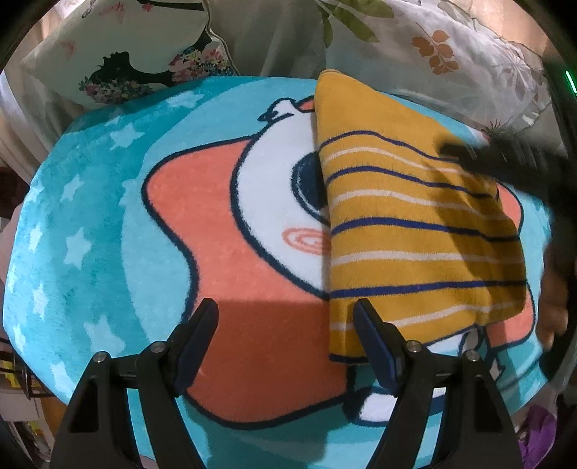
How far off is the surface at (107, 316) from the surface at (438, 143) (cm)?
36.5
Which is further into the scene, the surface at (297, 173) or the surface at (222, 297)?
surface at (297, 173)
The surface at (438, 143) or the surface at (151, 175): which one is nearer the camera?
surface at (438, 143)
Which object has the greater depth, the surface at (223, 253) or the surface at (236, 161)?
surface at (236, 161)
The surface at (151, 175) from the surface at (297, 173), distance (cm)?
15.9
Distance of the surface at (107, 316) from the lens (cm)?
15.0
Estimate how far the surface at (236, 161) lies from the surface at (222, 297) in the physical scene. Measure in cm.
13.2
